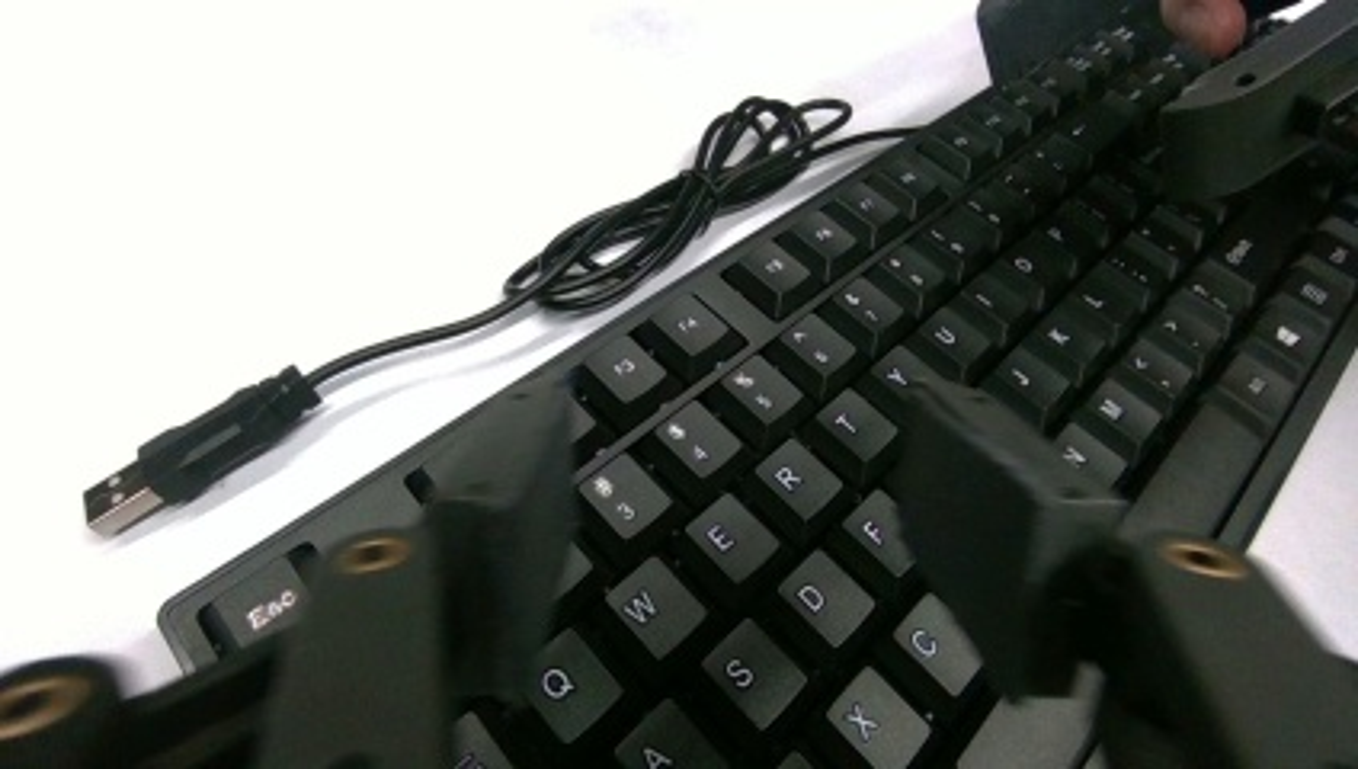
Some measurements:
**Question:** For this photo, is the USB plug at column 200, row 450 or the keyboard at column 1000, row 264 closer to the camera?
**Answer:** the USB plug

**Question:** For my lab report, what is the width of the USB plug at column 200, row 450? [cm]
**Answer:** 1.2 cm, roughly.

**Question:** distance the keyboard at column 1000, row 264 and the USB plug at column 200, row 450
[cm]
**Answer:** Roughly 19.0 cm in a straight line.

